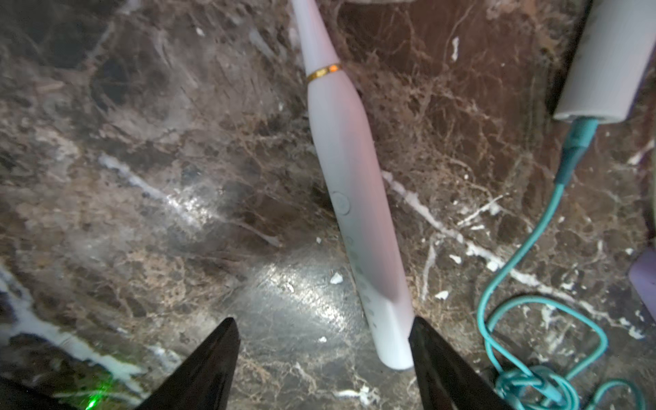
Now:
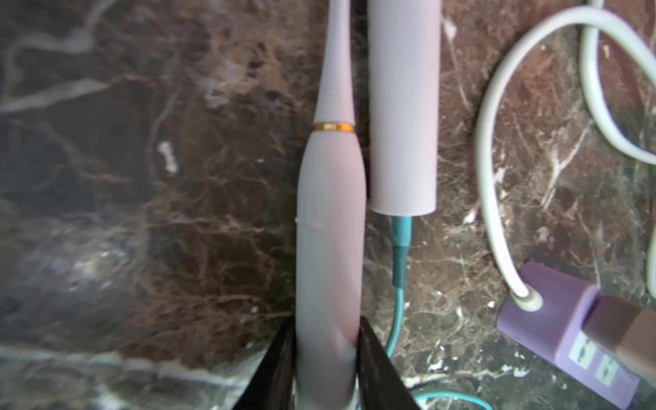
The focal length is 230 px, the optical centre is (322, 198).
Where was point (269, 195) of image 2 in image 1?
[500, 92]
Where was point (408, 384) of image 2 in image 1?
[542, 290]
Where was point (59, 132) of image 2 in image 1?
[411, 19]
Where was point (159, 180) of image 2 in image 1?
[446, 63]
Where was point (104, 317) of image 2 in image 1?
[390, 148]
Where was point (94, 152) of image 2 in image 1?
[422, 36]
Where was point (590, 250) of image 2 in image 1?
out of view
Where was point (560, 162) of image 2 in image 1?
out of view
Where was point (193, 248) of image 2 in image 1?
[448, 117]
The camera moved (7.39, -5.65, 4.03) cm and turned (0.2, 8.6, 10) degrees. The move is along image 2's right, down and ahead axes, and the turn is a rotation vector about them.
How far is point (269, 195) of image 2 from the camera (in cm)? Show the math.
Same point in image 1: (500, 92)
Lens distortion: small
With the camera's turn undone = (500, 92) rotated by (-0.2, -8.6, -10) degrees = (432, 79)
Parallax in x = 432 - 269 = 163 px
Pixels from centre = 432 - 322 = 110 px
Depth = (focal length * move right - pixels from centre * move ahead) / parallax = (230 * 7.39 - 110 * 4.03) / 163 = (1699.7 - 443.3) / 163 = 1256.4 / 163 = 7.7 cm
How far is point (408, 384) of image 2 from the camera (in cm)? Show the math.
Same point in image 1: (542, 290)
Lens distortion: small, but non-square pixels can throw off triangulation
Estimated depth ≈ 11.7 cm
